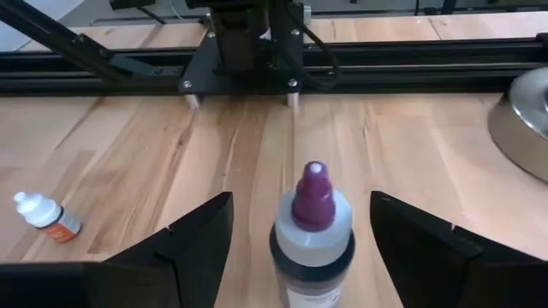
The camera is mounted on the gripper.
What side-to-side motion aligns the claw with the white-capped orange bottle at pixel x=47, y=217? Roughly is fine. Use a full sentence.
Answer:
Compared with the fingertips, the white-capped orange bottle at pixel x=47, y=217 sits off to the side by 16 cm to the left.
